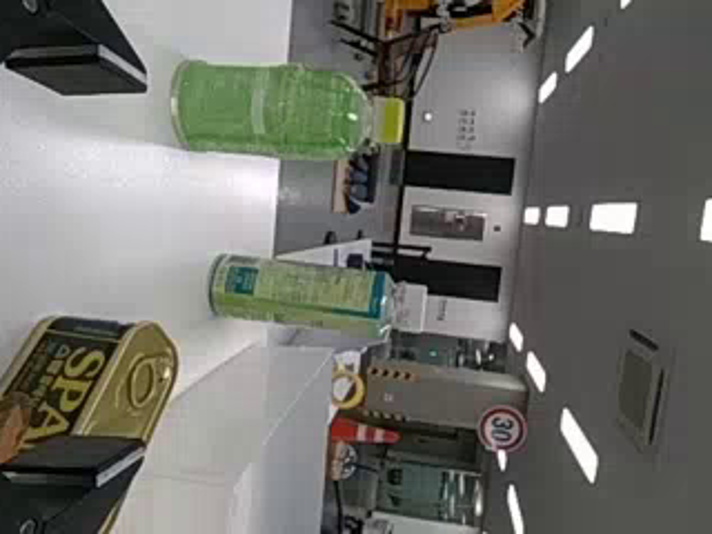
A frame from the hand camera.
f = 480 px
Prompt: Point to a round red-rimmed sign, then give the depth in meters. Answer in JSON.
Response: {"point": [503, 428], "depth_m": 4.61}

